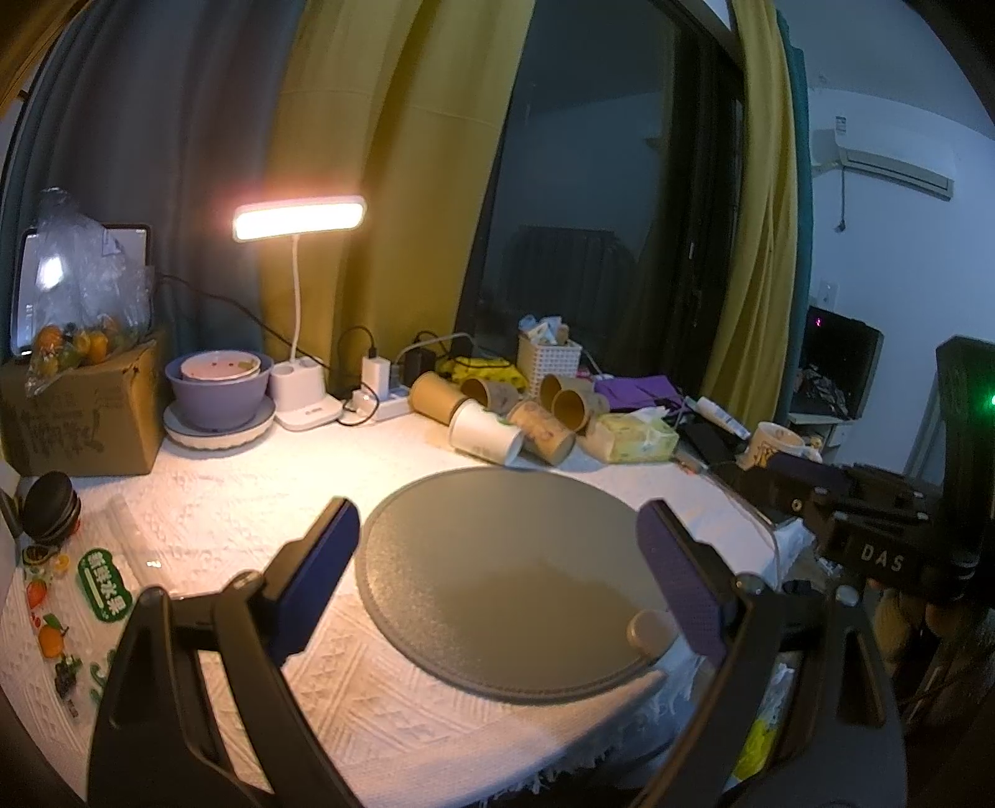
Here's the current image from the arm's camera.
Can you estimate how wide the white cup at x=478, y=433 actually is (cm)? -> about 5.9 centimeters
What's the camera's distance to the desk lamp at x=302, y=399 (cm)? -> about 52.3 centimeters
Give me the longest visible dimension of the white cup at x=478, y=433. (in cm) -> about 9.6 centimeters
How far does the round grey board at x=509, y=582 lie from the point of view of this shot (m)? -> about 0.304 meters
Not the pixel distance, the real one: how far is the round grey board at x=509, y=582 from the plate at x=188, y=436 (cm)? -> about 40.9 centimeters
